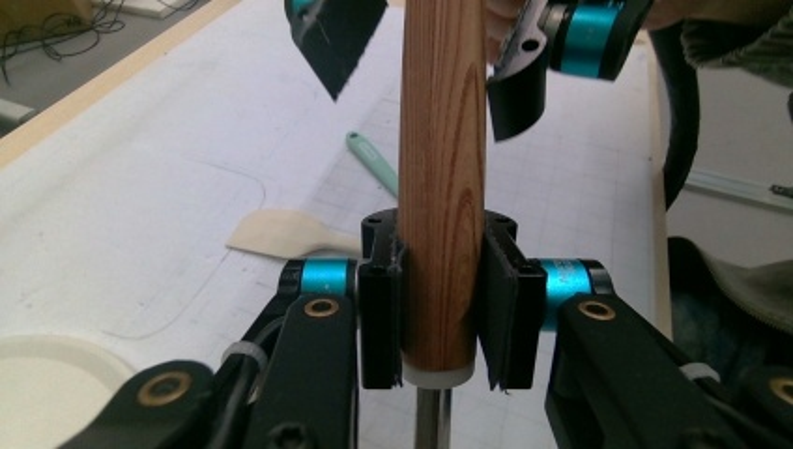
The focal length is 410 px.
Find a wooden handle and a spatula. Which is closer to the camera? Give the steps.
Wooden handle: at (442, 130), depth ≈ 8.4 cm
Spatula: at (279, 232), depth ≈ 28.5 cm
Compare the depths: 8.4 < 28.5
Closer to the camera: wooden handle
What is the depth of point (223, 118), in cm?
37.3
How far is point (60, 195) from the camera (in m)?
0.314
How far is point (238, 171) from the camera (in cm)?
32.9
